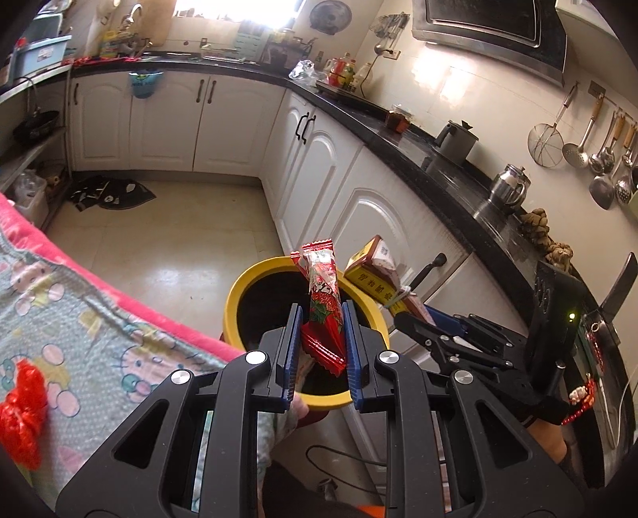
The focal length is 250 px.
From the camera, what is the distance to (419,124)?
103.1 centimetres

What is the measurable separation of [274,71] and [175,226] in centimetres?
110.9

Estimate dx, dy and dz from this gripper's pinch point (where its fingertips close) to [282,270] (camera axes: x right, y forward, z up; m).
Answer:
(-0.063, 0.301, 0.006)

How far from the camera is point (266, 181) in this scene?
1308 mm

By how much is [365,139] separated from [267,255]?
0.76 m

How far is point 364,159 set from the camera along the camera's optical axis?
0.57 meters

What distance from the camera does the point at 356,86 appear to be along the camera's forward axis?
1.26 metres

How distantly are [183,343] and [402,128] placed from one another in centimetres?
81.2

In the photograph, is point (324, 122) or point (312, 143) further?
point (312, 143)

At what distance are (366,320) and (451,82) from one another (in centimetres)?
113.6

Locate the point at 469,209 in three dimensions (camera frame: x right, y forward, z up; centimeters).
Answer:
(23.5, 32.8, 6.9)

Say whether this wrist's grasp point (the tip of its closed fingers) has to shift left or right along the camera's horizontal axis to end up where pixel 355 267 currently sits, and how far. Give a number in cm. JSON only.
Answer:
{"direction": "right", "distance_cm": 2.9}

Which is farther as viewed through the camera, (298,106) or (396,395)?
(298,106)

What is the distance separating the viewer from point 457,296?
0.36 metres

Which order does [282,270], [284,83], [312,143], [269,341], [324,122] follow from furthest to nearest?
[284,83] → [312,143] → [324,122] → [282,270] → [269,341]

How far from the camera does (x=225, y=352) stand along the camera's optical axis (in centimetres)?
23.7

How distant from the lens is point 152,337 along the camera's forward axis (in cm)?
20.1

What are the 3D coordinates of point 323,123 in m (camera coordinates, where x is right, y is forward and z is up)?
(0.017, 0.758, 0.445)

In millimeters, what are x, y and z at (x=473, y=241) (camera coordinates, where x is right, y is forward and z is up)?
(226, 307, 19)

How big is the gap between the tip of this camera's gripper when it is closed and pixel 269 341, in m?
0.04

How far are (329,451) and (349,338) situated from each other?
2.497ft

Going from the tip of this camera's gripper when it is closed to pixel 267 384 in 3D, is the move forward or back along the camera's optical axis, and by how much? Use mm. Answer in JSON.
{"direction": "back", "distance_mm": 61}

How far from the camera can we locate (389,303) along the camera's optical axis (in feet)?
0.66

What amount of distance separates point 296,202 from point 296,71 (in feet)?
2.69

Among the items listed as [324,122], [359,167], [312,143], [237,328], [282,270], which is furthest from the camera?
[312,143]

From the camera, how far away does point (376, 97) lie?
1281mm

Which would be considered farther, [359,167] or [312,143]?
[312,143]
